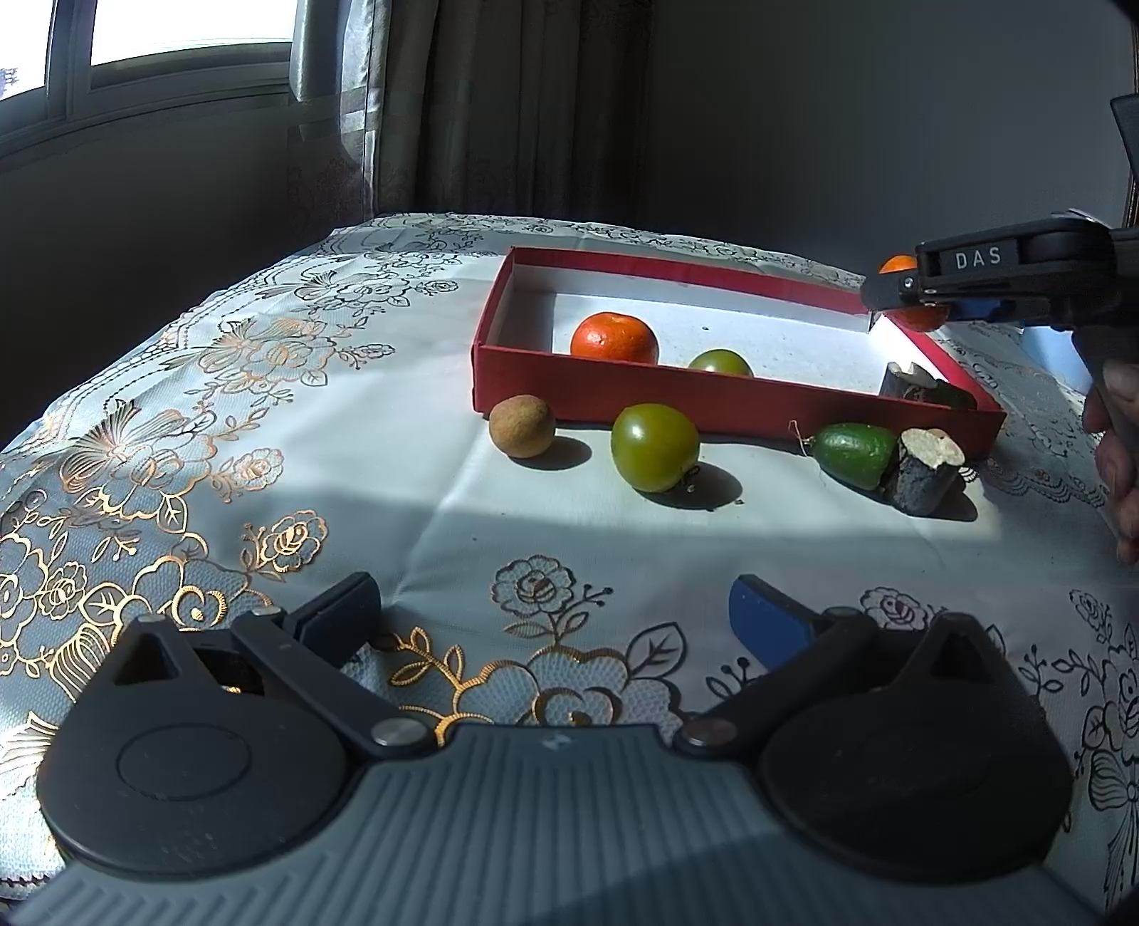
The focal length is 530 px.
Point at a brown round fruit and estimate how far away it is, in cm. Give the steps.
Location: (520, 422)
Edge pixels: (488, 426), (555, 426)
Size in the image = 555 − 488 = 67 px
True size ≈ 2.7 cm
Depth = focal length × true size ÷ size in the image = 530 × 2.7 ÷ 67 = 21.4 cm
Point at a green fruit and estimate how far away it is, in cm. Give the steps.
Location: (654, 445)
Edge pixels: (620, 413), (683, 476)
Size in the image = √((683 − 620)² + (476 − 413)²) = 89 px
True size ≈ 3.3 cm
Depth = focal length × true size ÷ size in the image = 530 × 3.3 ÷ 89 = 19.7 cm
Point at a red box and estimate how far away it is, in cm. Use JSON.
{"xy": [801, 333], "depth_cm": 37.1}
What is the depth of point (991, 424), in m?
0.232
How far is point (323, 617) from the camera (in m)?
0.107
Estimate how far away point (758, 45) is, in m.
0.954
